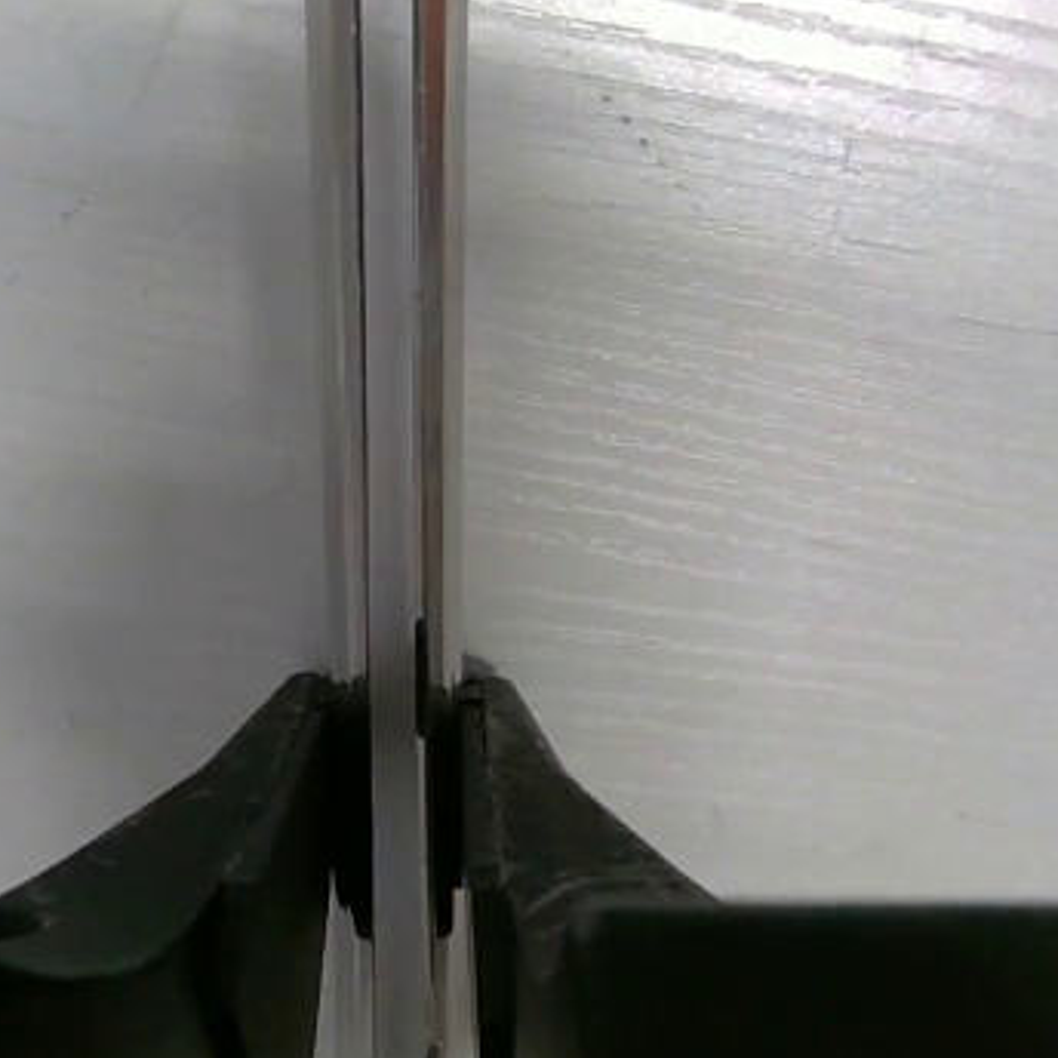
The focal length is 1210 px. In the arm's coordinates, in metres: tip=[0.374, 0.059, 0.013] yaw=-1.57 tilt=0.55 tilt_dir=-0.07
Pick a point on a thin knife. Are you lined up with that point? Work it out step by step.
Thin knife: at (392, 281)
Where the gripper would land: (400, 701)
Offset right in the picture: about 0.000 m
Offset up in the picture: about 0.051 m
Picture right, in the arm's axes = (cos(yaw), sin(yaw)) = (cos(-1.57), sin(-1.57)) = (0.001, -1.000)
Picture up, in the arm's axes = (-sin(yaw), cos(yaw)) = (1.000, 0.001)
Move = offset right * picture right + offset up * picture up = 0.000 * (0.001, -1.000) + 0.051 * (1.000, 0.001) = (0.051, 0.000) m
Goal = tip + move = (0.374, 0.059) + (0.051, 0.000) = (0.425, 0.059) m
Length of the move = sqrt(0.051^2 + 0.000^2) = 0.051 m
Lined up (within 0.02 m)? 0.051 >= 0.02, so no
